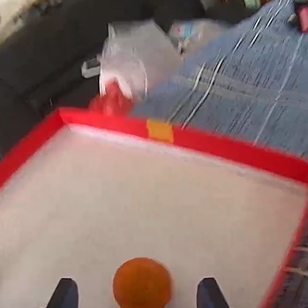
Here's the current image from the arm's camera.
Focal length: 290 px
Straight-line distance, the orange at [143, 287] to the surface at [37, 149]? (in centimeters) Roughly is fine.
About 21 cm
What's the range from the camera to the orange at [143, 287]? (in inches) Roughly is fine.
About 5 in
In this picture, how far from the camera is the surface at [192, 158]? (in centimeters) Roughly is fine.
About 22 cm
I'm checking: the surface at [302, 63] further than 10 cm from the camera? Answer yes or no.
Yes
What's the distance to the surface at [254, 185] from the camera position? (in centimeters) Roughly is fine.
About 19 cm
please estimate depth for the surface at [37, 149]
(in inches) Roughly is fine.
About 11 in
